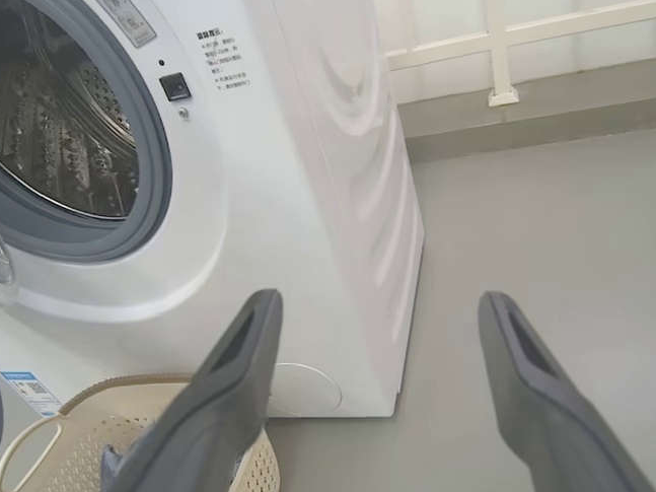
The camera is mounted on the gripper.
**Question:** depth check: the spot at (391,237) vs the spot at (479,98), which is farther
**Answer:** the spot at (479,98)

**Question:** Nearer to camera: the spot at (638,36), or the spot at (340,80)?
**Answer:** the spot at (340,80)

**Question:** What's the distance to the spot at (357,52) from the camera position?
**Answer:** 64.1 centimetres

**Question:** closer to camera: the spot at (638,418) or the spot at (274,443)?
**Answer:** the spot at (638,418)

